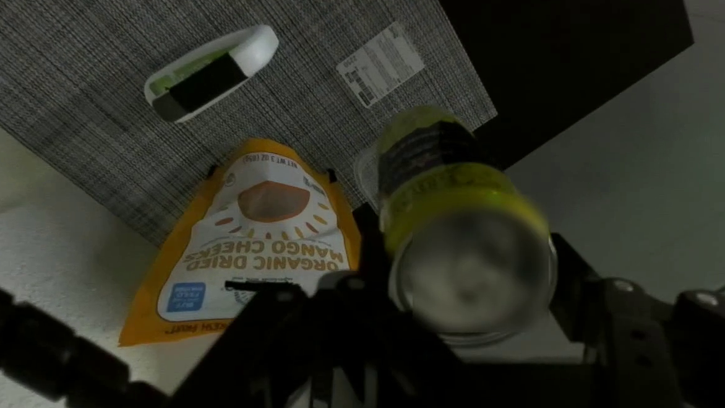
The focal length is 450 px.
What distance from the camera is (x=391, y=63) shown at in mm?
373

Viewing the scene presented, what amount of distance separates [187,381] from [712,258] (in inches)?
19.87

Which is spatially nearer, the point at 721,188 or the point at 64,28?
the point at 64,28

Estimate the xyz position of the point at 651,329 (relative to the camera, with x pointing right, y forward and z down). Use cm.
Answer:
(6.1, 9.5, 2.7)

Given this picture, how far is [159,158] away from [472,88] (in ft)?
0.894

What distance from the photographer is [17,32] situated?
328mm

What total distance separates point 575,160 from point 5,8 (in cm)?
53.2

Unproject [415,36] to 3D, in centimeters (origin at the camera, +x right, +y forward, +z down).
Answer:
(4.2, 36.4, -13.4)

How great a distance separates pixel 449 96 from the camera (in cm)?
39.4

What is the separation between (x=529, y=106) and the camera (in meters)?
0.408

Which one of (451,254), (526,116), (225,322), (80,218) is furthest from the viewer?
(526,116)

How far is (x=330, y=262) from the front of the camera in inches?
11.95

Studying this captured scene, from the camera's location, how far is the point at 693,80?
0.515 m

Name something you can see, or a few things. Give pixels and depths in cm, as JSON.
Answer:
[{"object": "container", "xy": [366, 172], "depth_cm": 41.7}, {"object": "can", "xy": [453, 176], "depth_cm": 14.8}]

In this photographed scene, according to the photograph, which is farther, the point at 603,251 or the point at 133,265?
the point at 603,251

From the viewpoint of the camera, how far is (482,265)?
0.141 meters

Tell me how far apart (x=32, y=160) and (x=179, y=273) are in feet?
0.631

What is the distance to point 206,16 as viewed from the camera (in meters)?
0.338
